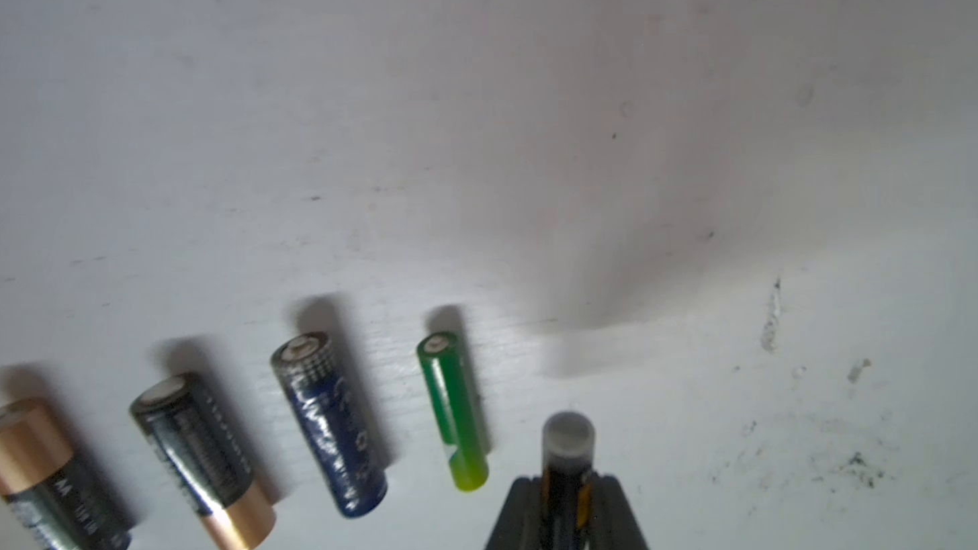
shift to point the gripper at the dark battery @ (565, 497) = right 1 millimetre; up 10 millimetres
